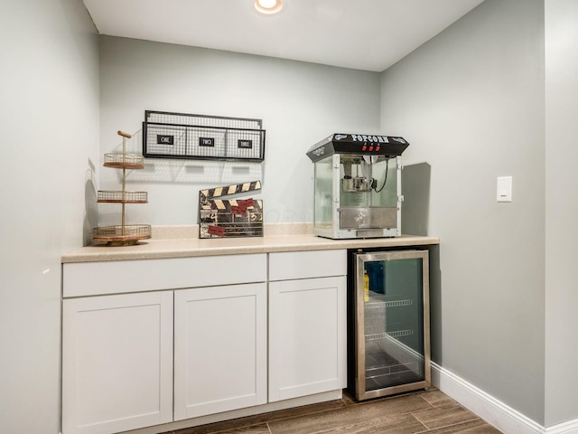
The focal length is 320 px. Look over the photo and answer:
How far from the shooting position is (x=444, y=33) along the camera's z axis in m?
2.05

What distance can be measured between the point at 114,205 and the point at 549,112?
2458mm

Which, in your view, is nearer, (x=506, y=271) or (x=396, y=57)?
(x=506, y=271)

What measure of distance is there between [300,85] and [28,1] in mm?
1714

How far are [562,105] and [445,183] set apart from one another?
688 mm

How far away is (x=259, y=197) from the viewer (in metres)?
2.42

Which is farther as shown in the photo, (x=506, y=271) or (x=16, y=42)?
(x=506, y=271)

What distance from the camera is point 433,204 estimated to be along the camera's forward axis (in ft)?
7.04

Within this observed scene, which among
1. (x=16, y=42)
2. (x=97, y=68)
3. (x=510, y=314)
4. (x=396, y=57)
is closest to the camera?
(x=16, y=42)

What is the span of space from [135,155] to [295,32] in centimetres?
131

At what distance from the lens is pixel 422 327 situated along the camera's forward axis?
6.79ft

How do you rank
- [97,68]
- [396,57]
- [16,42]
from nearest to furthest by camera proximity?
[16,42] < [97,68] < [396,57]

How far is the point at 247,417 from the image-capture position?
1.79 m

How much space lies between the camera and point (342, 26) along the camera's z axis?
2.02 metres

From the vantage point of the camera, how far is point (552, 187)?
1.47 metres

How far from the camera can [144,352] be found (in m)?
1.58

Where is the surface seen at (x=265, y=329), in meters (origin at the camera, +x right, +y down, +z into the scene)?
(-0.13, 0.61, 1.77)

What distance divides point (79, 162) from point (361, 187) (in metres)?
1.66

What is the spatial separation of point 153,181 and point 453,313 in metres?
2.11

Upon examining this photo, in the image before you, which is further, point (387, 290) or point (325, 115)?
point (325, 115)

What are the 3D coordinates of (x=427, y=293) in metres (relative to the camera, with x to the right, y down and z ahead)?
(0.88, 0.48, 2.06)

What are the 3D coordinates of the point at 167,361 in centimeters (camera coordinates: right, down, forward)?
(-60, 71, 161)

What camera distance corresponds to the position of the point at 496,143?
5.59 ft
